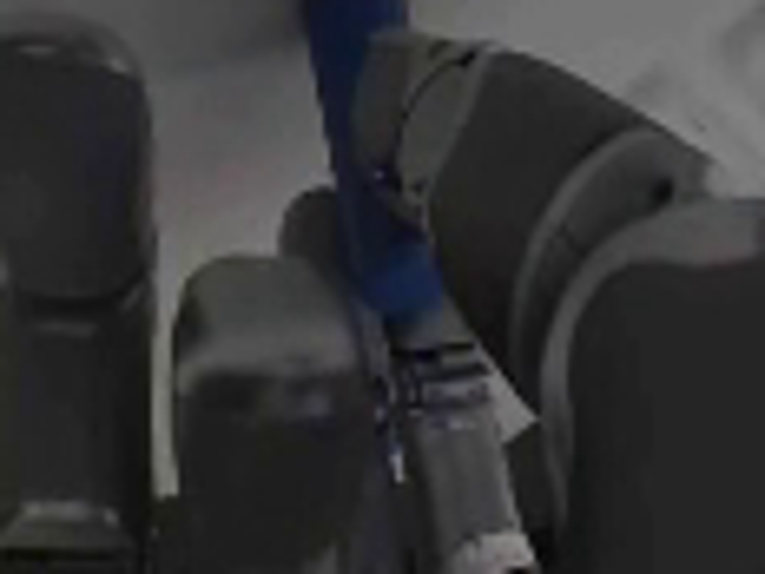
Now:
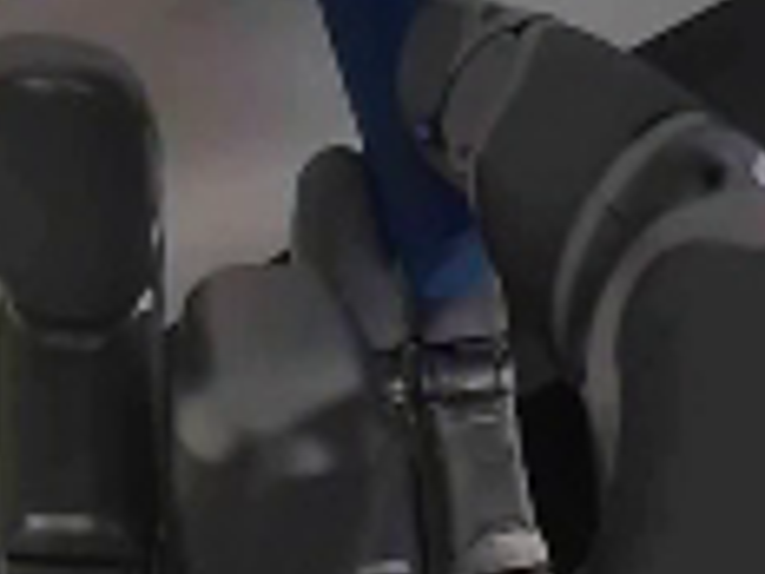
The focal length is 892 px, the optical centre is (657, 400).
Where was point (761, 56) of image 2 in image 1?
out of view
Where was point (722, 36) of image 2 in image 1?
out of view
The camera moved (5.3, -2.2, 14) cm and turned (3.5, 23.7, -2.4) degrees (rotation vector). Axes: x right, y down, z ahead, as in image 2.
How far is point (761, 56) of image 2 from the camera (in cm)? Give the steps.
Same point in image 1: out of view, so can't triangulate
Estimated depth ≈ 29.6 cm
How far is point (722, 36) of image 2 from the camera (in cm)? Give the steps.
Same point in image 1: out of view, so can't triangulate
Estimated depth ≈ 26.5 cm
